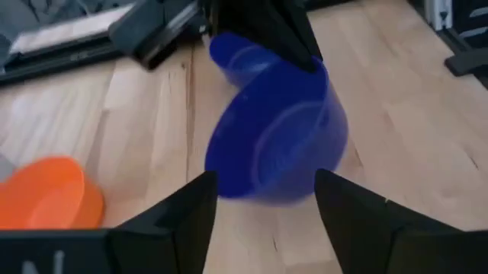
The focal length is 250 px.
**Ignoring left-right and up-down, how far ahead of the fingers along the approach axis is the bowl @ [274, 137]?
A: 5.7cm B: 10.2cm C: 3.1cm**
B: 10.2cm

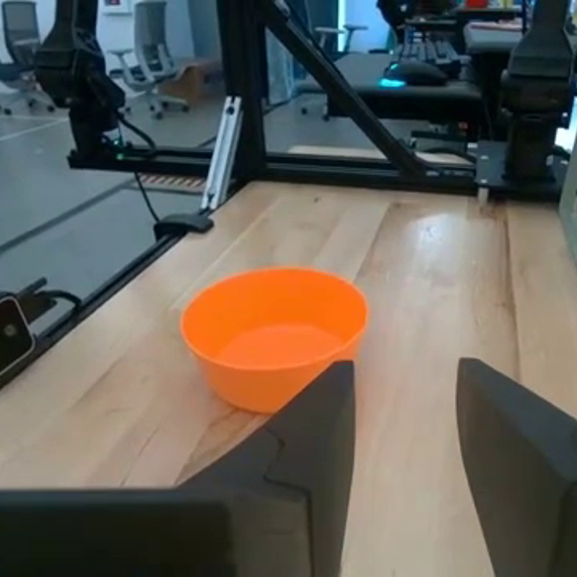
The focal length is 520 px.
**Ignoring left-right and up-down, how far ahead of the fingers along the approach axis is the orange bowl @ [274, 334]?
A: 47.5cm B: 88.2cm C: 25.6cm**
C: 25.6cm

